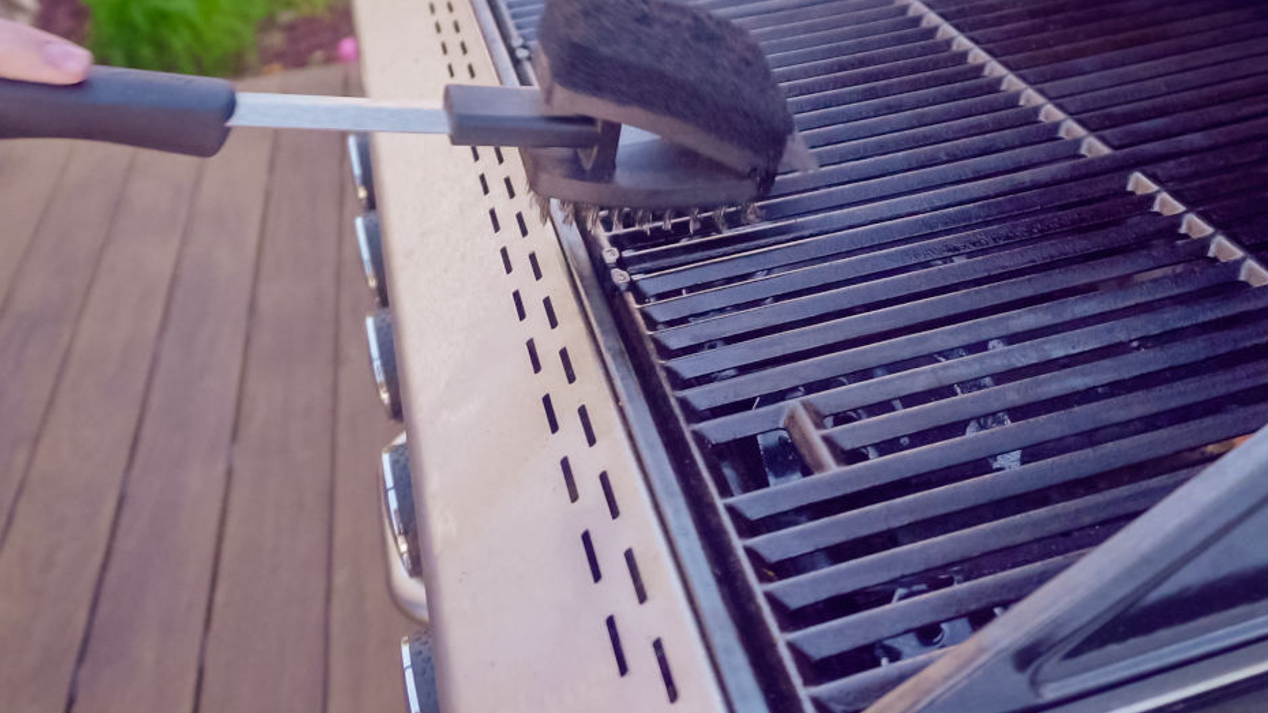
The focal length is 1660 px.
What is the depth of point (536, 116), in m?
0.88
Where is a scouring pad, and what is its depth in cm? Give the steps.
Pixel: (661, 72)
Endpoints: (541, 17), (790, 131)
Apparent size = √((790 − 541)² + (131 − 17)²) = 274 px
Real size ≈ 14.8 cm
Distance = focal length × real size / apparent size = 1660 × 14.8 / 274 = 89.7 cm
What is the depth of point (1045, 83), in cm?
106.8
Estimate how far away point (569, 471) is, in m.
0.84
